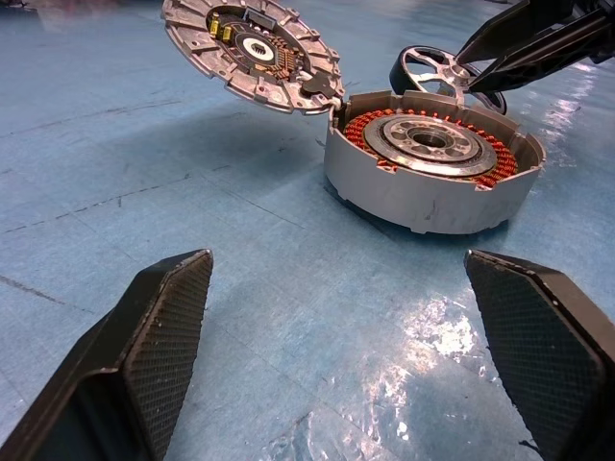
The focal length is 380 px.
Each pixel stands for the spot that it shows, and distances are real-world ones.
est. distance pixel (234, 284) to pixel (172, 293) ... 51 millimeters.
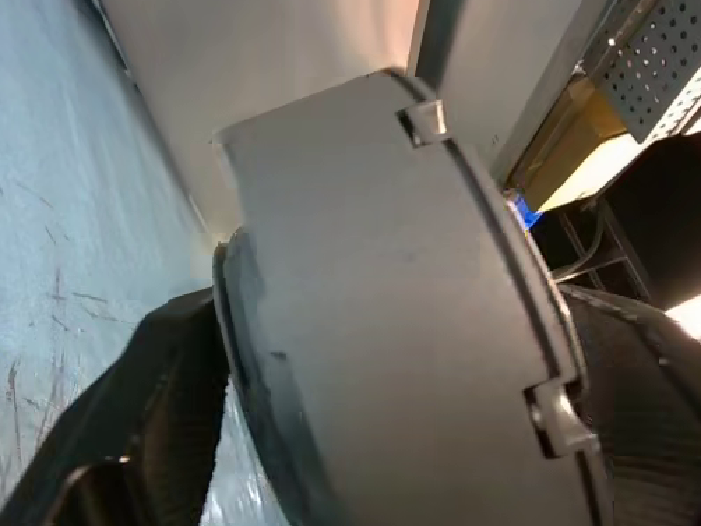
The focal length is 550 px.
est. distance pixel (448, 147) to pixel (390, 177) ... 12 millimeters.
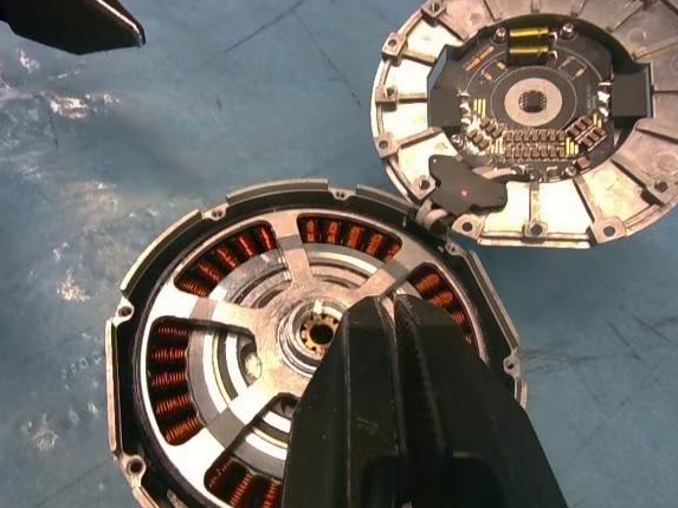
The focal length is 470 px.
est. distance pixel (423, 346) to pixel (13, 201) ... 156 millimeters.
